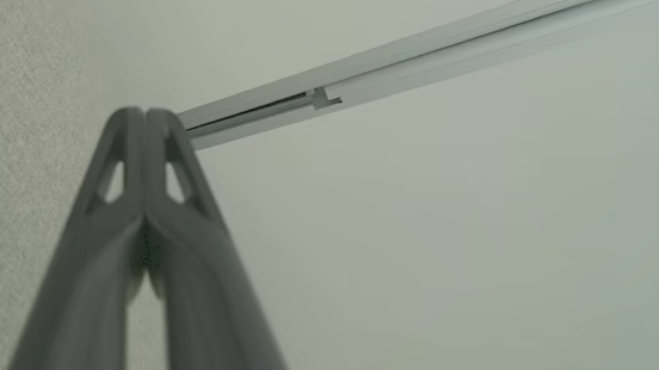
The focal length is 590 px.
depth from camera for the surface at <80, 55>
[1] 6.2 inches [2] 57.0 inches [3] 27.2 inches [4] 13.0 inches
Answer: [4]
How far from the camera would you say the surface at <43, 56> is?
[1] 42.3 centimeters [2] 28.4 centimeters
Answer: [2]
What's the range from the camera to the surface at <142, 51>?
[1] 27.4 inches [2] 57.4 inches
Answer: [1]
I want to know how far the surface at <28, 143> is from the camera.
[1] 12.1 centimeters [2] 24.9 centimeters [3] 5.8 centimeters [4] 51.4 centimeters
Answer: [2]
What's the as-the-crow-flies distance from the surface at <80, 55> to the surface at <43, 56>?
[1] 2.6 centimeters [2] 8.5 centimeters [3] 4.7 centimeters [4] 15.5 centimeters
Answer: [3]
